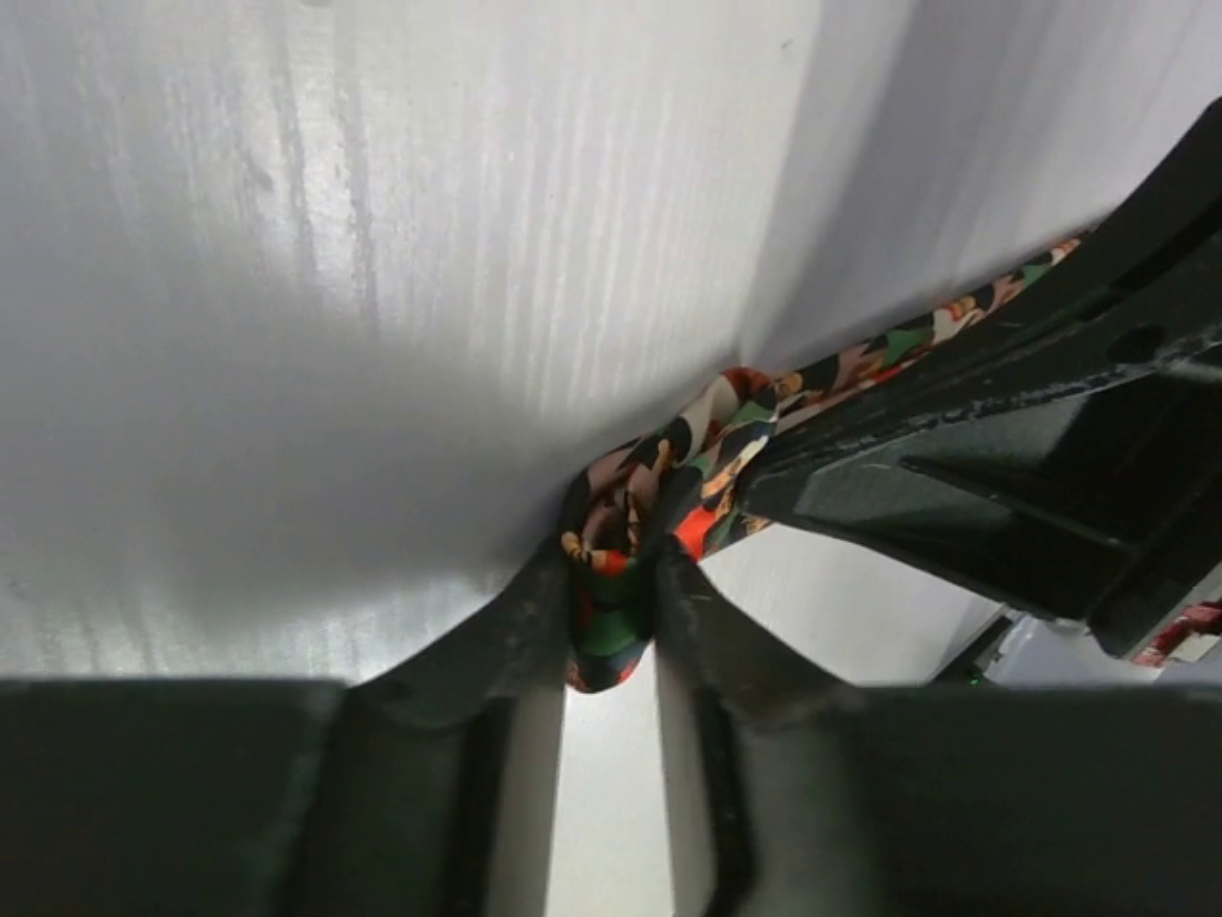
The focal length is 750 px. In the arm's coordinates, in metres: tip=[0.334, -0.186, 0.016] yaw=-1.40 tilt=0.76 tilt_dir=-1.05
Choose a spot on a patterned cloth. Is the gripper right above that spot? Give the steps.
Patterned cloth: pixel (749, 405)
Where the gripper would land: (586, 525)
Offset right in the image ≈ 0.041 m
Offset up in the image ≈ 0.014 m
Image right, in the arm's axes = (cos(yaw), sin(yaw)) = (cos(-1.40), sin(-1.40)) = (0.170, -0.985)
Image up, in the arm's axes = (-sin(yaw), cos(yaw)) = (0.985, 0.170)
Move = offset right · image right + offset up · image up = 0.041 · (0.170, -0.985) + 0.014 · (0.985, 0.170) = (0.021, -0.038) m
Target = tip + move = (0.334, -0.186) + (0.021, -0.038) = (0.355, -0.224) m
Length of the move = √(0.021² + (-0.038)²) = 0.043 m
Lined up (within 0.02 m)? 0.043 ≥ 0.02, so no
